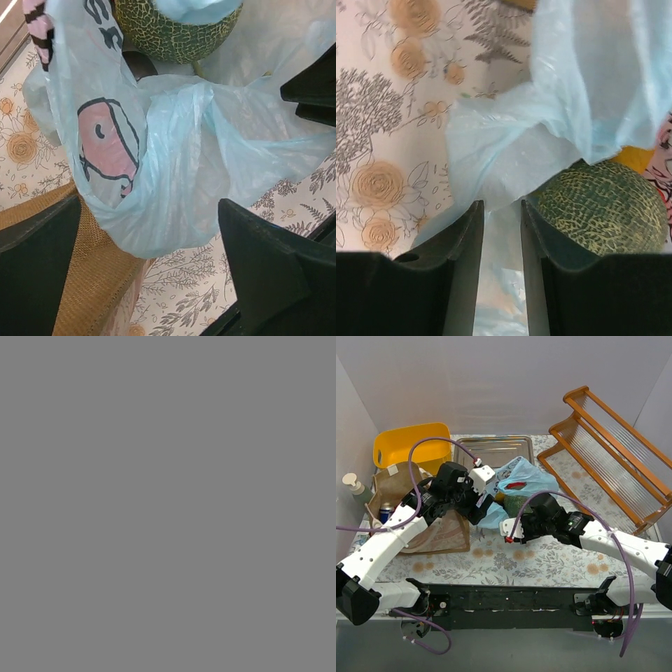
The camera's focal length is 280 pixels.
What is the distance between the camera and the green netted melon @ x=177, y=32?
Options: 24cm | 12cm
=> 24cm
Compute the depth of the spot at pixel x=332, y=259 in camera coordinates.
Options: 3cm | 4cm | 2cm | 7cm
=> 7cm
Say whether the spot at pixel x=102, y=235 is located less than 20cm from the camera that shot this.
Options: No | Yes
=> No
